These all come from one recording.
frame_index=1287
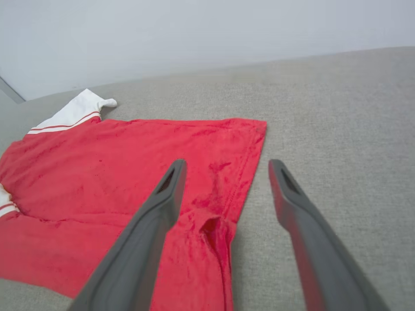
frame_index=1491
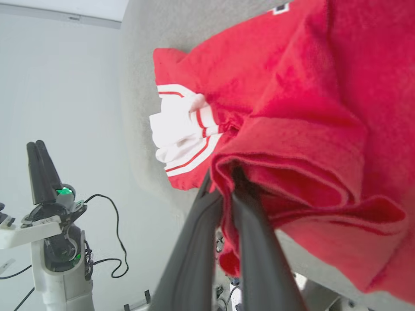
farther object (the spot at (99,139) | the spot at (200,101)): The spot at (99,139)
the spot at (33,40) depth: 77 cm
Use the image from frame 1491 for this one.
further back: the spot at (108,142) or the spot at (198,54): The spot at (108,142)
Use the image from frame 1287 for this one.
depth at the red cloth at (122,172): 28 cm
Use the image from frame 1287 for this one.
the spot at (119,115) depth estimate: 38 cm
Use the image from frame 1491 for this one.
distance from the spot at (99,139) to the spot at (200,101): 80 cm
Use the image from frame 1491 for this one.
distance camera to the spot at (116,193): 93 cm
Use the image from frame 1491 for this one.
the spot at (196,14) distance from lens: 24 cm
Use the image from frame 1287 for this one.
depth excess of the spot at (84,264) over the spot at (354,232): 5 cm
